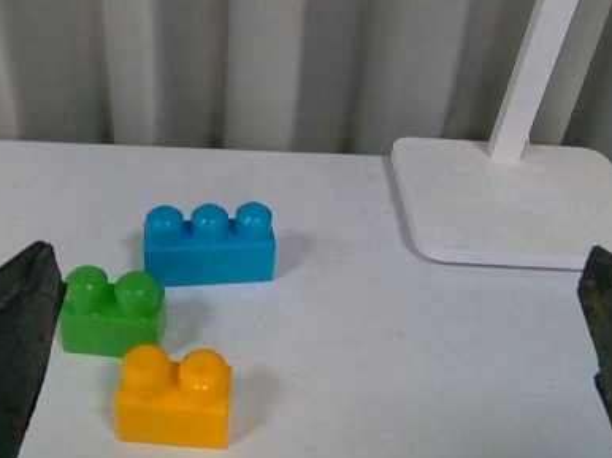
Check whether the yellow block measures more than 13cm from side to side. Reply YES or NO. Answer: NO.
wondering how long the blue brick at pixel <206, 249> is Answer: ~9.4cm.
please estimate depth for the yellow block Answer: ~35.0cm.
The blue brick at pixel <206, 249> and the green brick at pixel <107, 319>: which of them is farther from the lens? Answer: The blue brick.
